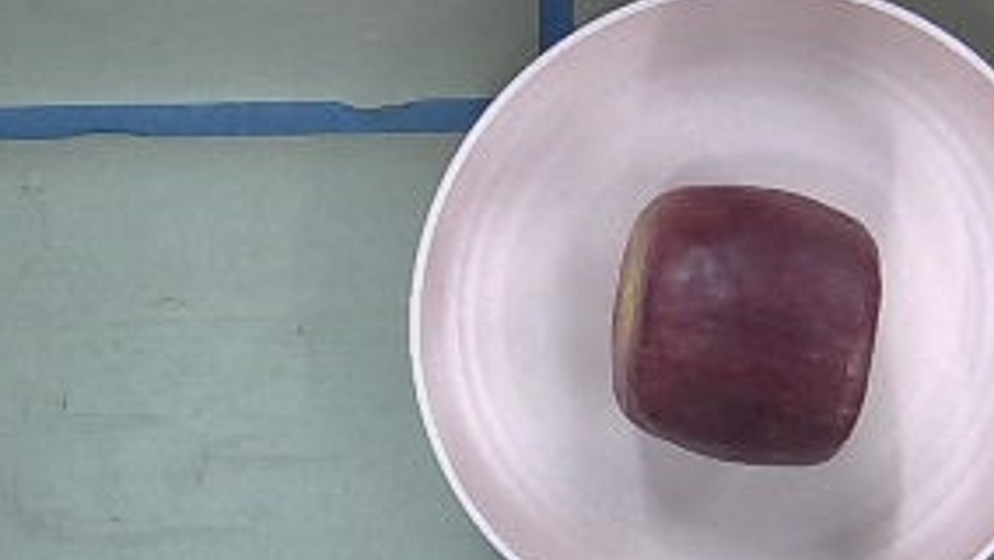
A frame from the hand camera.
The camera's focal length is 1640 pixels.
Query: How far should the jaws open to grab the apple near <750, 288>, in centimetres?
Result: Approximately 6.7 cm.
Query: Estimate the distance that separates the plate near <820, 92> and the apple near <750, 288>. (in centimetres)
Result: It's about 9.0 cm.
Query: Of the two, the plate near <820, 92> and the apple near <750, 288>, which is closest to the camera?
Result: The apple is closer to the camera.
